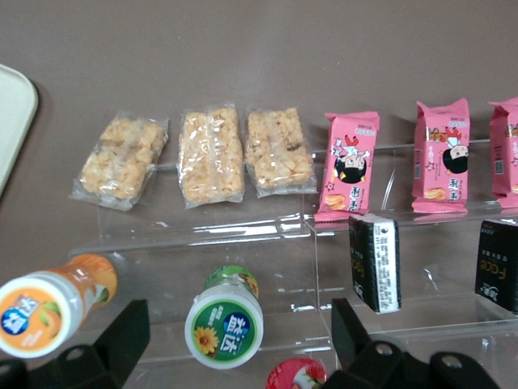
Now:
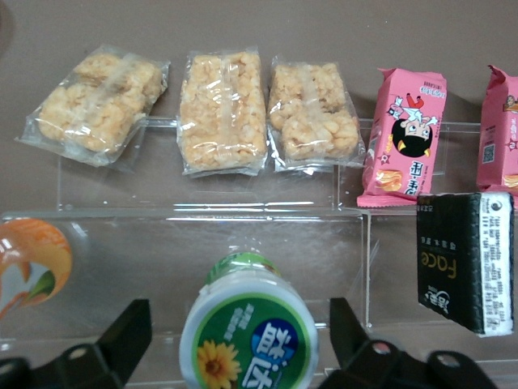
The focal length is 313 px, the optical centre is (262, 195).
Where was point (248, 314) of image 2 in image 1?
[220, 311]
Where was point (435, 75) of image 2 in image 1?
[370, 114]
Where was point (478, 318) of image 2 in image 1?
[375, 302]
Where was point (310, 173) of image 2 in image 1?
[283, 193]
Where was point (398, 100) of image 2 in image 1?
[338, 141]
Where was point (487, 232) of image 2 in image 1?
[379, 248]
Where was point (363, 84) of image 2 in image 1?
[322, 118]
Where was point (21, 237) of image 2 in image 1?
[86, 269]
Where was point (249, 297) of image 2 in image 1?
[220, 301]
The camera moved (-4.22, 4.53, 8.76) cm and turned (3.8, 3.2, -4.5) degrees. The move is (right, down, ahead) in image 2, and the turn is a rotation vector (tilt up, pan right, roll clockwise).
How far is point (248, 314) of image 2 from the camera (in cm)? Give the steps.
Match in image 1: (220, 311)
Lens distortion: small
Without the rotation = (220, 311) rotated by (-3.8, -3.2, 4.5) degrees = (190, 332)
Shift in x = 190 − 248 = -58 px
Pixels from centre = 190 − 262 = -72 px
Depth = (focal length × move right − pixels from centre × move ahead) / shift = (313 × (-4.22) − (-72) × 8.76) / (-58) = (-1320.86 − (-630.72)) / (-58) = -690.14 / (-58) = 11.9 cm
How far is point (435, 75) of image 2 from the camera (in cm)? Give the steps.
Match in image 1: (370, 114)
Lens distortion: small
Without the rotation = (370, 114) rotated by (-3.8, -3.2, 4.5) degrees = (354, 145)
Shift in x = 354 − 435 = -81 px
Pixels from centre = 354 − 262 = 92 px
Depth = (focal length × move right − pixels from centre × move ahead) / shift = (313 × (-4.22) − 92 × 8.76) / (-81) = (-1320.86 − 805.92) / (-81) = -2126.78 / (-81) = 26.3 cm
